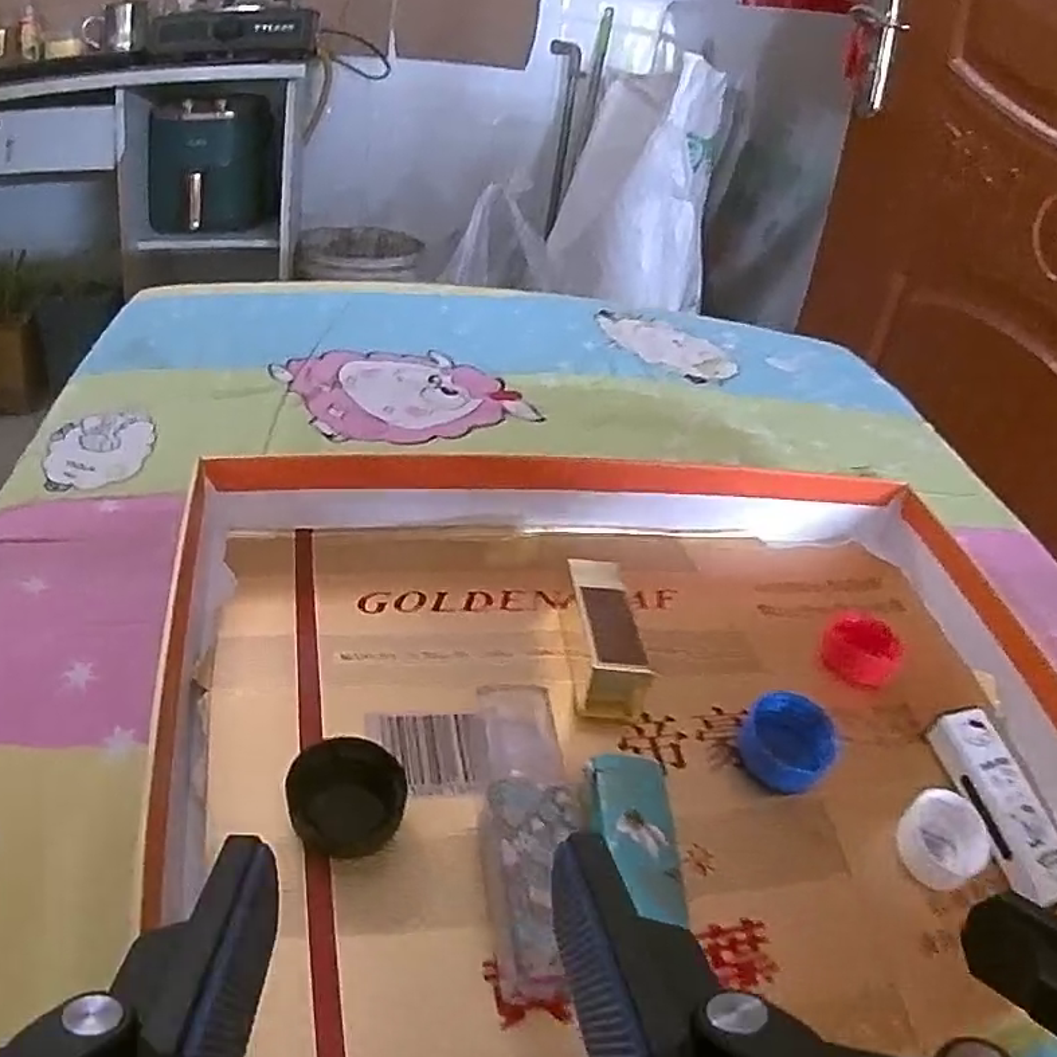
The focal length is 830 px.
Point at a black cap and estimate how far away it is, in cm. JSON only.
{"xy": [343, 786], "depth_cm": 20.7}
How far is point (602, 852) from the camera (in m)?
0.11
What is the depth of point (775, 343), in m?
0.54
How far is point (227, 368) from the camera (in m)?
0.41
